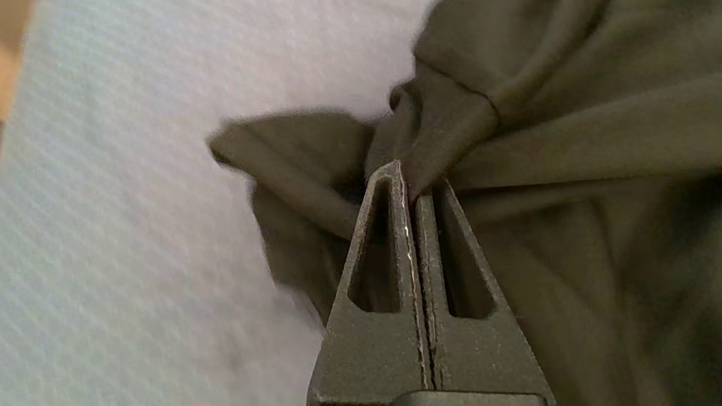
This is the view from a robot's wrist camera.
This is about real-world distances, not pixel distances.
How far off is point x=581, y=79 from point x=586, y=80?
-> 2 mm.
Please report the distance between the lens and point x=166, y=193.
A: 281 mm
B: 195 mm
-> B
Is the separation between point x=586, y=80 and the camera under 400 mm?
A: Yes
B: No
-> A
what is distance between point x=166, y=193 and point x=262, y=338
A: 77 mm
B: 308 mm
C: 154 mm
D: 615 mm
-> A
